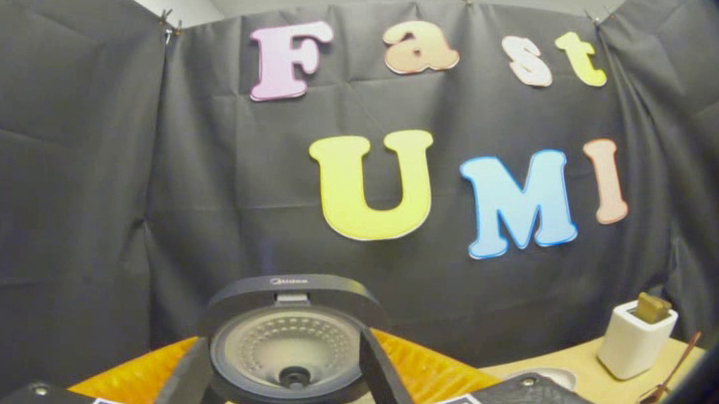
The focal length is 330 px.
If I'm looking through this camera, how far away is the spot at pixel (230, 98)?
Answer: roughly 958 millimeters
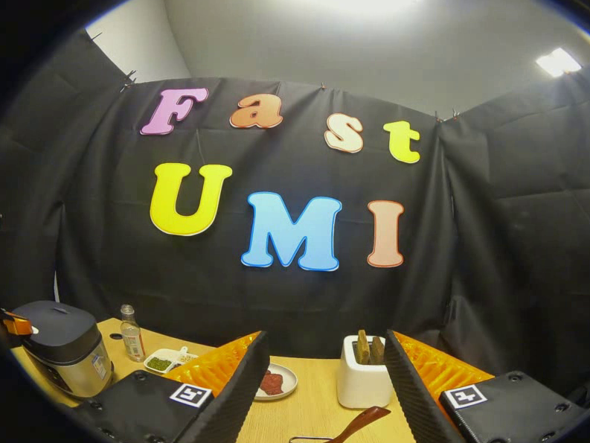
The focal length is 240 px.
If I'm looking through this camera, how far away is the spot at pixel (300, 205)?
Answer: roughly 953 millimeters
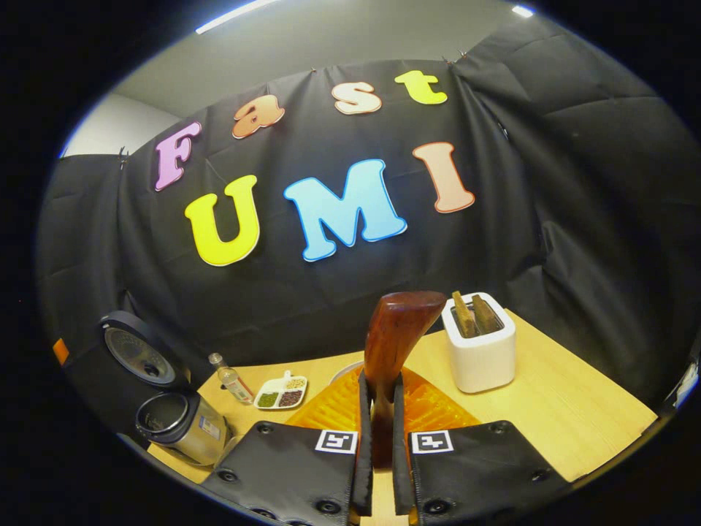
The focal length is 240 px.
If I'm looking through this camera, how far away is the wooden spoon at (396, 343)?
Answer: roughly 95 millimeters
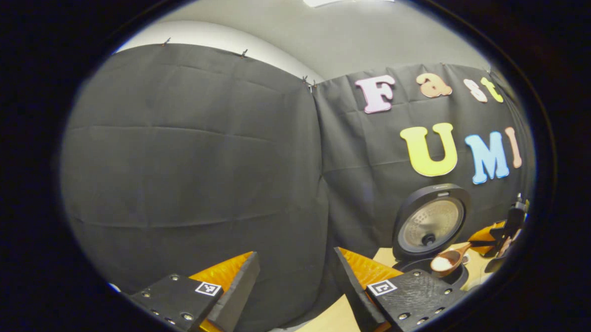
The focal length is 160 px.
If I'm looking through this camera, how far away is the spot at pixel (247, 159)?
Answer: roughly 708 millimeters
